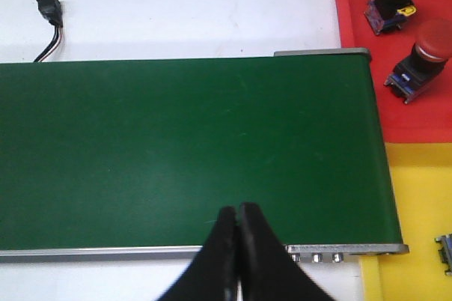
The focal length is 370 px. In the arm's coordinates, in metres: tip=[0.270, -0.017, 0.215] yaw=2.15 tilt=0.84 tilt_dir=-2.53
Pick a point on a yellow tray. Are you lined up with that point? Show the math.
Yellow tray: at (408, 287)
Going straight down, the gripper lands at: (255, 280)
Error right in the image ≈ 0.118 m
Error up in the image ≈ -0.001 m
Image right, in the arm's axes = (cos(yaw), sin(yaw)) = (cos(2.15), sin(2.15)) = (-0.547, 0.837)
Image up, in the arm's axes = (-sin(yaw), cos(yaw)) = (-0.837, -0.547)
Move = error right · image right + error up · image up = 0.118 · (-0.547, 0.837) + (-0.001) · (-0.837, -0.547) = (-0.064, 0.099) m
New position = tip + move = (0.270, -0.017) + (-0.064, 0.099) = (0.206, 0.082) m
Length of the move = √((-0.064)² + 0.099²) = 0.118 m
Lined up (within 0.02 m)? 0.118 ≥ 0.02, so no
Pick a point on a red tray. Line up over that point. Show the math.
Red tray: at (443, 115)
Going straight down, the gripper lands at: (255, 280)
Error right in the image ≈ 0.181 m
Error up in the image ≈ 0.149 m
Image right, in the arm's axes = (cos(yaw), sin(yaw)) = (cos(2.15), sin(2.15)) = (-0.547, 0.837)
Image up, in the arm's axes = (-sin(yaw), cos(yaw)) = (-0.837, -0.547)
Move = error right · image right + error up · image up = 0.181 · (-0.547, 0.837) + 0.149 · (-0.837, -0.547) = (-0.224, 0.070) m
New position = tip + move = (0.270, -0.017) + (-0.224, 0.070) = (0.046, 0.053) m
Length of the move = √((-0.224)² + 0.070²) = 0.235 m
Lined up before moving (within 0.02 m)? 0.235 ≥ 0.02, so no
